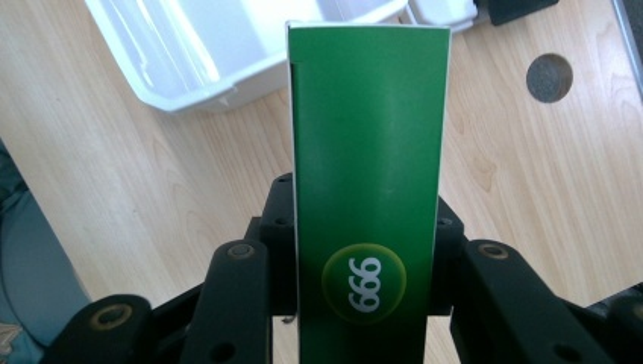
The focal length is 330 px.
### depth of the white bin located at <228, 46>
In inches, please. Just the number.
12.0

### Work out how far the tabletop located at <137, 182> is from the camera's viewpoint. In inches, please. Just the number.
12.4

### Is the green box located at <367, 175> at less than 2 in from the camera? (Y/N)
N

### Next: the spot at <310, 263> or the spot at <605, 225>, which is closer to the camera?
spot at <310, 263>

### Pick the nearer of the spot at <402, 307> and the spot at <487, 100>.
spot at <402, 307>

